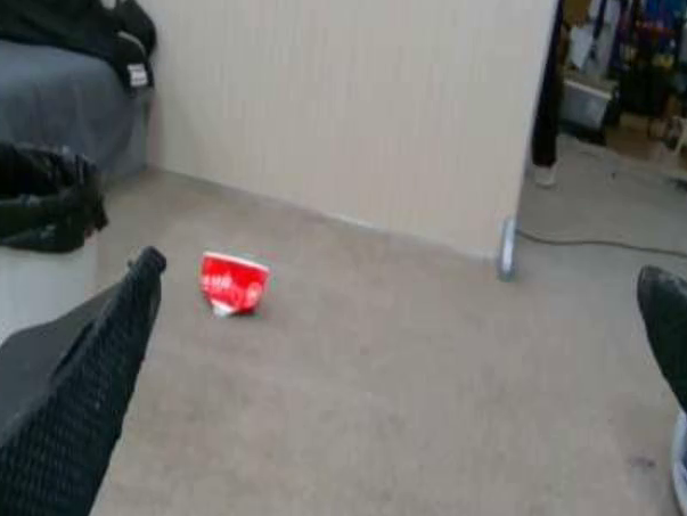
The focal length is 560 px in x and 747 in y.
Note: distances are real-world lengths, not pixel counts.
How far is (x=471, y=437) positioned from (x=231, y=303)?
1.716 ft

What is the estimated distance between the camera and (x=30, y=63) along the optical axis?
1.308m

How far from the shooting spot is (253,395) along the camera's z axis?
96.1 centimetres

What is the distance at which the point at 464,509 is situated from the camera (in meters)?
0.816

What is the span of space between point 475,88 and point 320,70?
45.3 cm

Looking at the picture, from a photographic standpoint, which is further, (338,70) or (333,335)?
(338,70)

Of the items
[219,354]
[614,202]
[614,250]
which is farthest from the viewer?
[614,202]

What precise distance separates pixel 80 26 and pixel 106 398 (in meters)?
1.721

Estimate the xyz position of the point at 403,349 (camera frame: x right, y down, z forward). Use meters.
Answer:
(0.128, 0.145, 1.173)

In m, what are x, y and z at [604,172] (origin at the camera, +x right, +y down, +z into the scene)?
(1.497, -0.365, 3.187)

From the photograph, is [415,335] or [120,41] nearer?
[415,335]

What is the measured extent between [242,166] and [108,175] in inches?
15.32

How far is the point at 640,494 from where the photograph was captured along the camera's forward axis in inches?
35.66

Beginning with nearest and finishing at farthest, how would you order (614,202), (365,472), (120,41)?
(365,472) < (120,41) < (614,202)

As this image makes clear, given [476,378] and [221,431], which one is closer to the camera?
[221,431]

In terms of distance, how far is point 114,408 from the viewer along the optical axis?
0.091 metres

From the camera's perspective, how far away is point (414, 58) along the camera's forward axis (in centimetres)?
163.0

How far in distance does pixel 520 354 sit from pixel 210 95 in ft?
3.600

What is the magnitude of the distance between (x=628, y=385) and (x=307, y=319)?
71.2 centimetres

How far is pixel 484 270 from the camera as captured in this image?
5.289ft

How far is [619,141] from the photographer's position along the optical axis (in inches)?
168.30

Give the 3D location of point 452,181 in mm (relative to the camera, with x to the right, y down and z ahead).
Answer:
(328, -169, 1683)

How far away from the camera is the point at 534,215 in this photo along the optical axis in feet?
7.213
